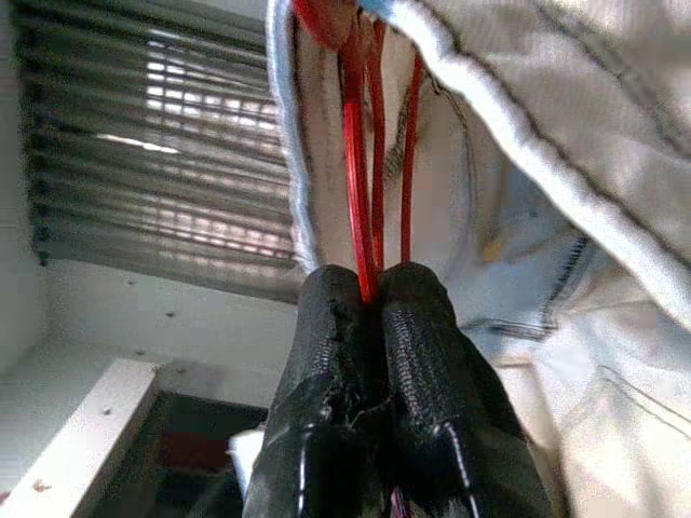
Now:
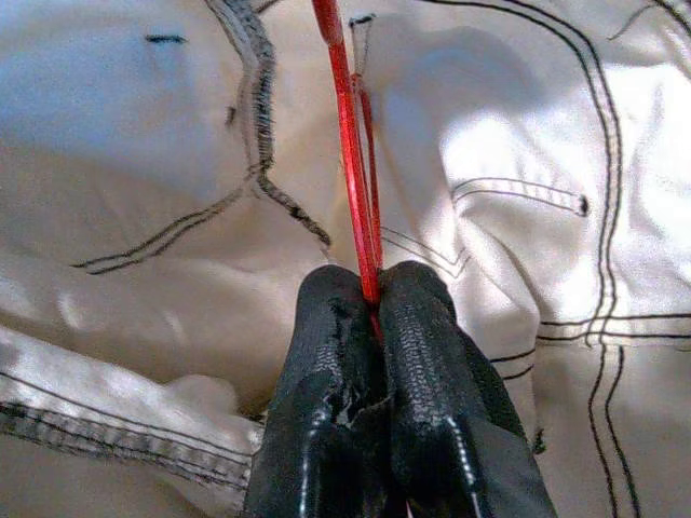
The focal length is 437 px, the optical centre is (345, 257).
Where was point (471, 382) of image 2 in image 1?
on the gripper
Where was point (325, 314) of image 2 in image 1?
on the gripper
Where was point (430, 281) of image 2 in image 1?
on the gripper
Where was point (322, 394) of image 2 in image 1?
on the gripper
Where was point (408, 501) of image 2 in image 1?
on the gripper
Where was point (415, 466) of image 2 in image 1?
on the gripper
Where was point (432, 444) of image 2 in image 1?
on the gripper
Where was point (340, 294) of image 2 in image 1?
on the gripper
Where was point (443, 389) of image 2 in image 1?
on the gripper
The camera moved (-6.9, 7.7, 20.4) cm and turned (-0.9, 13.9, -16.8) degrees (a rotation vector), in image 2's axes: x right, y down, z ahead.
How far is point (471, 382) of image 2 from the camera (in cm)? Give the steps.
Match in image 1: it moves with the camera, so can't triangulate
Depth by eye: about 6.1 cm
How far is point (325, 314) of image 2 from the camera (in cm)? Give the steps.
Match in image 1: it moves with the camera, so can't triangulate
Depth by eye: about 7.2 cm
